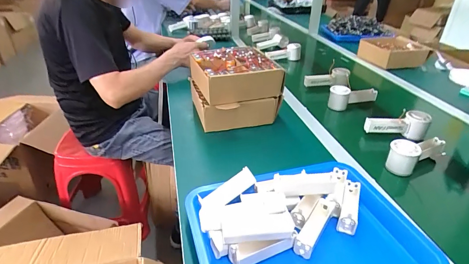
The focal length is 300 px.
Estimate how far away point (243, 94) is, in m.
0.72
